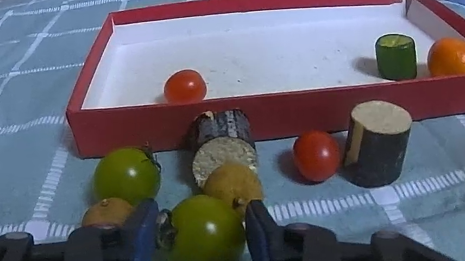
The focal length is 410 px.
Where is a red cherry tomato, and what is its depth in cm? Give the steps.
Location: (185, 85)
Edges: (163, 87), (206, 86)
Size in the image = sqrt((206 - 163)**2 + (87 - 86)**2) = 43 px
Physical size ~ 2.8 cm
Depth = focal length * physical size / size in the image = 410 * 2.8 / 43 = 26.7 cm
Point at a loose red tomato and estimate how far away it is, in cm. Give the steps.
Location: (315, 154)
Edges: (317, 131), (317, 183)
Size in the image = 183 - 131 = 52 px
Physical size ~ 2.7 cm
Depth = focal length * physical size / size in the image = 410 * 2.7 / 52 = 21.3 cm
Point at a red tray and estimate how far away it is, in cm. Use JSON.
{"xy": [291, 125], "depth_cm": 23.2}
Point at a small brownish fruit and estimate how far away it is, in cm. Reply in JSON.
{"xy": [109, 213], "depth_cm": 16.7}
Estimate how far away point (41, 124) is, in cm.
27.8
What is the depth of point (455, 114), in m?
0.24
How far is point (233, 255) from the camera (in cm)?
15.1
